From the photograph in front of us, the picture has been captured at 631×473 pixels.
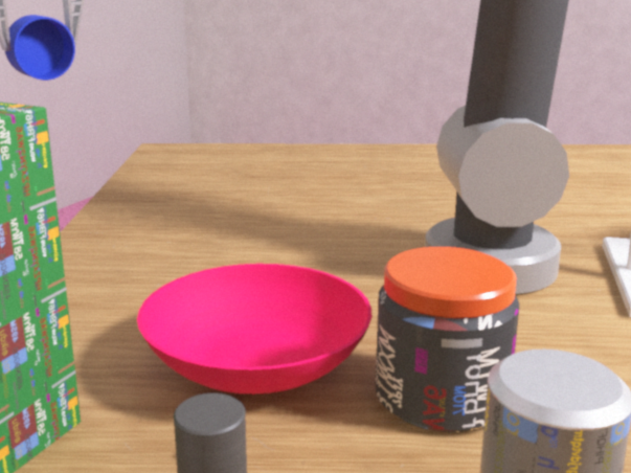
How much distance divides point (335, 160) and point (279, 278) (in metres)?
0.491

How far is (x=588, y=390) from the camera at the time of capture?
29.7 centimetres

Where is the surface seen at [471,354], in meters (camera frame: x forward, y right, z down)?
(0.473, 0.093, 0.070)

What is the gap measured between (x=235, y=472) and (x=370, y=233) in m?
0.458

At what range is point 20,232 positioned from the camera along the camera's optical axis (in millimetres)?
426

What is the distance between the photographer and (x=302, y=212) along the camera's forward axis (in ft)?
2.920

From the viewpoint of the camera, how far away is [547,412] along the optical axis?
0.286 meters

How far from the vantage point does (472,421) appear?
491 millimetres

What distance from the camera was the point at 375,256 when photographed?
768 millimetres

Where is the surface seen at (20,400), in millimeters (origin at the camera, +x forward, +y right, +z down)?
(449, -172, 96)

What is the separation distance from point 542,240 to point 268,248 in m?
0.264

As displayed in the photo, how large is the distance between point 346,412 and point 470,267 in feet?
0.411

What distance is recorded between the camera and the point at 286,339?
60.1 cm

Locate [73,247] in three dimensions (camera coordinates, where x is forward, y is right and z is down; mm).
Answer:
(787, -248, 11)

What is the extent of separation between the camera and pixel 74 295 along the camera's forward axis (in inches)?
26.81

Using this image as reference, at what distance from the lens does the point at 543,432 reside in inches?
11.27
